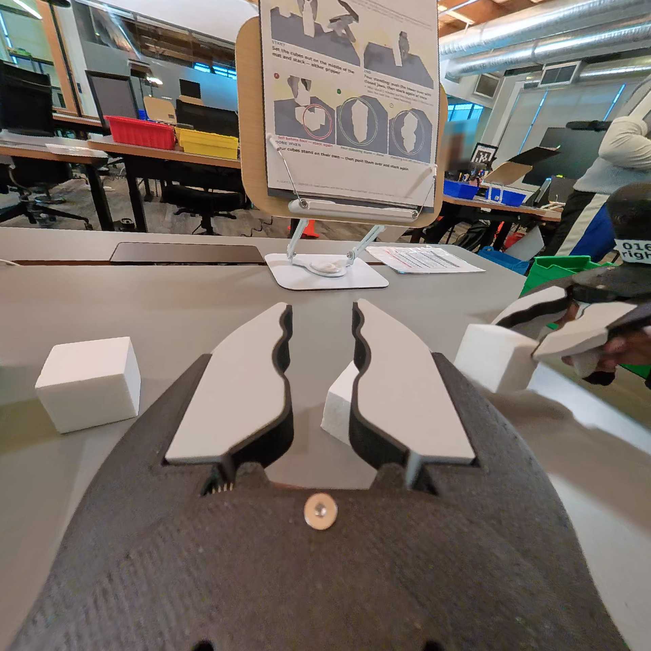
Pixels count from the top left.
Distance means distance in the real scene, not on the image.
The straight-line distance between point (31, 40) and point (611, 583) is 7.39 metres.
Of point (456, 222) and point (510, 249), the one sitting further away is point (510, 249).
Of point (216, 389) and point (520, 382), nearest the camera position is point (216, 389).
